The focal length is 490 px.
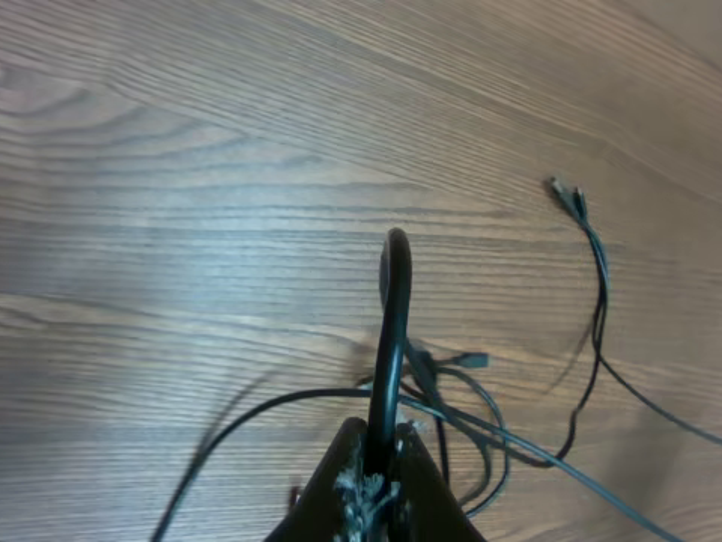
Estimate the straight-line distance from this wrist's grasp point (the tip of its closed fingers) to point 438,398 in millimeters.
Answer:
316

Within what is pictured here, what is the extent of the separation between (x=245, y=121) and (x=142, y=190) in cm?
8.1

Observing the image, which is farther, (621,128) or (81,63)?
(621,128)

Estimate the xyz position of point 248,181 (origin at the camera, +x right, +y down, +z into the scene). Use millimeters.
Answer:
(-74, -60, 330)

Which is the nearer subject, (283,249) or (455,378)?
(283,249)

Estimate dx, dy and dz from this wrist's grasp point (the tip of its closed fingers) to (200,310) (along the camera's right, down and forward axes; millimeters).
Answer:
(-106, -8, 222)

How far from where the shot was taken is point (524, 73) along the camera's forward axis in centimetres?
44.1

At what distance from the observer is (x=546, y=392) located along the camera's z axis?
1.491 feet

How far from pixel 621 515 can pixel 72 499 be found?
20.20 inches

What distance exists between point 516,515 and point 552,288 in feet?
0.698

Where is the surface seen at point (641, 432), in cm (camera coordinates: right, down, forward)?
(31.0, 17.9, 51.9)

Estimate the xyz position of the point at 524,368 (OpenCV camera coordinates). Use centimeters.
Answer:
(15.0, 8.9, 44.0)

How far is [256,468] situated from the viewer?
0.333 m

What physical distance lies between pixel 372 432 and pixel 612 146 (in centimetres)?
50.8

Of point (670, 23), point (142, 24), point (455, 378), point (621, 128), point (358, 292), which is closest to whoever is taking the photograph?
point (142, 24)

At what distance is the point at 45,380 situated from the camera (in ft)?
0.921

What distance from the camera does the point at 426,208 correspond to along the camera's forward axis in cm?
39.3

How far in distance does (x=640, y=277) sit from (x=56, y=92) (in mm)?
542

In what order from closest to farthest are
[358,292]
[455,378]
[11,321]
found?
[11,321] → [358,292] → [455,378]

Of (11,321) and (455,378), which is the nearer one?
(11,321)

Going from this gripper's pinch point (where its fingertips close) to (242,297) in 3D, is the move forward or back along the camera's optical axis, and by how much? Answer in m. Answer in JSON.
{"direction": "forward", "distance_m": 0.234}

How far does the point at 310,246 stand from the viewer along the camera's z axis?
350 mm

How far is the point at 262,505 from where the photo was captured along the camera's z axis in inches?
13.18

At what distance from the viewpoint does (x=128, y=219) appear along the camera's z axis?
0.299 meters

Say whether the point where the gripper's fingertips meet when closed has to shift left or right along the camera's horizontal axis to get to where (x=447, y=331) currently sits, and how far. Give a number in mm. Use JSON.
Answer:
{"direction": "right", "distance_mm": 68}

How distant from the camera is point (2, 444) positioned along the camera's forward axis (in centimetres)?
27.2

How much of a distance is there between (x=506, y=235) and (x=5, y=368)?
0.369 meters
